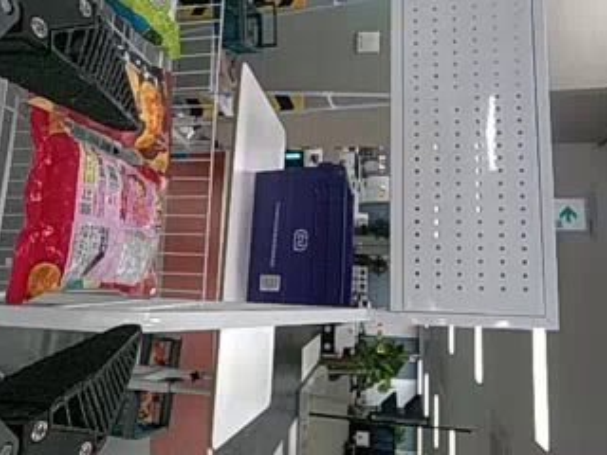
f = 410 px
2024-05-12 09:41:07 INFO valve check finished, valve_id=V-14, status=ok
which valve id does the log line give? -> the log line gives the valve id as V-14.
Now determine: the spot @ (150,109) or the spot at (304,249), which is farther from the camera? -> The spot at (304,249).
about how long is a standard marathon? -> about 42.2 km
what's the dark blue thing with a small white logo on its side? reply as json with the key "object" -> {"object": "box"}
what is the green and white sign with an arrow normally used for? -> it's normally used to show people the way to an exit.
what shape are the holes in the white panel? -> small and round
